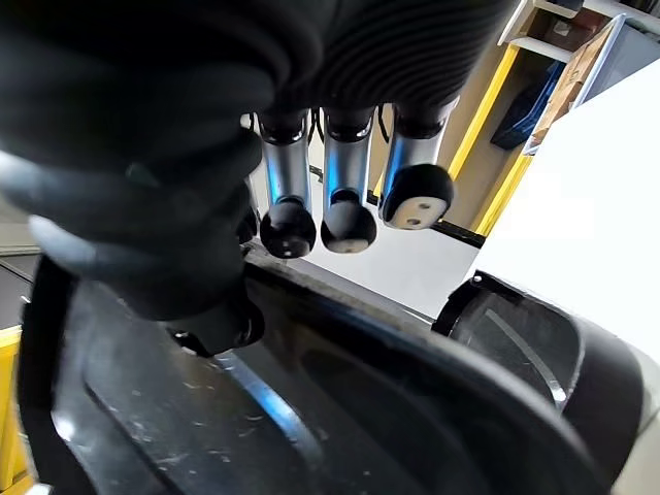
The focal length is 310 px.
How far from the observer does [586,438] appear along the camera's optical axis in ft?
0.42

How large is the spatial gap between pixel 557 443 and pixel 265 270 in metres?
0.09

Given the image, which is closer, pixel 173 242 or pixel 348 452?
pixel 173 242

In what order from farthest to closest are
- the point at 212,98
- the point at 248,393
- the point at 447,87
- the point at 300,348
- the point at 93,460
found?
the point at 93,460
the point at 248,393
the point at 300,348
the point at 447,87
the point at 212,98

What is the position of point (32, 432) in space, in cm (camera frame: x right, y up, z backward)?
(-16.7, -9.9, -17.6)

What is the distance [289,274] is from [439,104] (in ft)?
0.22

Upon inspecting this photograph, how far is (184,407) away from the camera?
15.1 cm

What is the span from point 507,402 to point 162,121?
0.333 feet

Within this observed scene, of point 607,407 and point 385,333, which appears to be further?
point 607,407

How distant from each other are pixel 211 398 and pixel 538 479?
4.90 inches

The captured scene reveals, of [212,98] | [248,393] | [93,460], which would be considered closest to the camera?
[212,98]

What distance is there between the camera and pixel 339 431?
0.412 feet

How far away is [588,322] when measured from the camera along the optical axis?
191mm

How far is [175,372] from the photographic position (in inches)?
5.98

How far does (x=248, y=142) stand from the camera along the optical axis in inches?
2.39

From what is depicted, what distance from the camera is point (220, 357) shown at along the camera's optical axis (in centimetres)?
13.1

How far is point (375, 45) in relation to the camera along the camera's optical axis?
6.2cm

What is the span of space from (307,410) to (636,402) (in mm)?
161

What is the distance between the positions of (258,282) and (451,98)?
7.8 cm

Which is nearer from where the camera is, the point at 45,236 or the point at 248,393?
the point at 45,236

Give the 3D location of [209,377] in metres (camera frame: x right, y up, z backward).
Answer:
(-0.051, -0.053, -0.142)

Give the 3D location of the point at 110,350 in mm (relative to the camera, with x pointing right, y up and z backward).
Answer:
(-116, -49, -171)

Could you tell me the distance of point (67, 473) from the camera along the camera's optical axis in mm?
168
